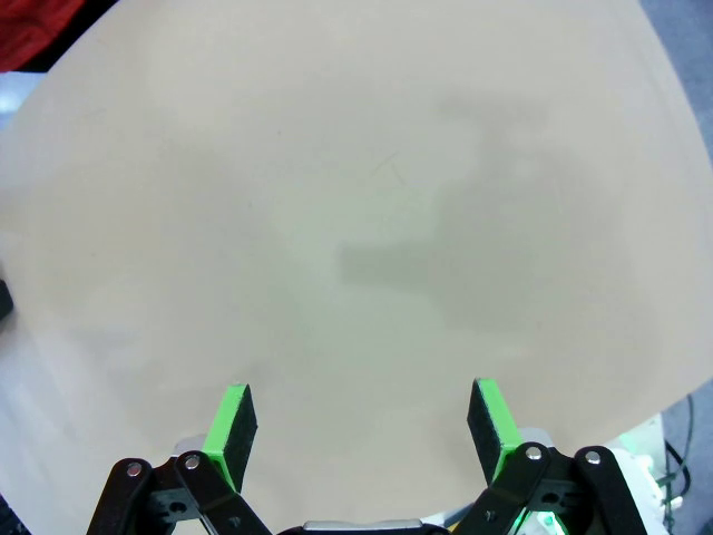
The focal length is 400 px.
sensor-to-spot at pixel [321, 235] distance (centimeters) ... 30.2
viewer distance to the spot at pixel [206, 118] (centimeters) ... 29.4
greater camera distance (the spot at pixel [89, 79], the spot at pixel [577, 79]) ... spot at pixel [89, 79]
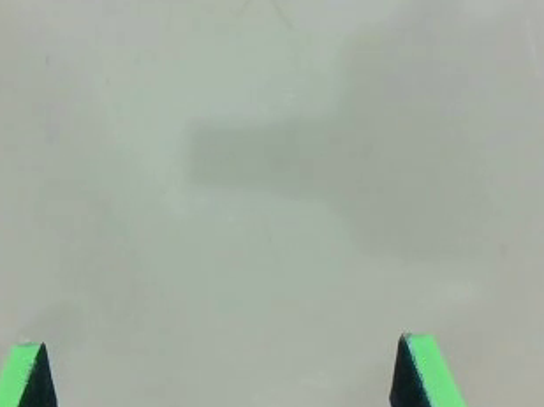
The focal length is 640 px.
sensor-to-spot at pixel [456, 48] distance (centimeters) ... 28.4
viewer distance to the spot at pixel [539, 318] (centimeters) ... 31.7
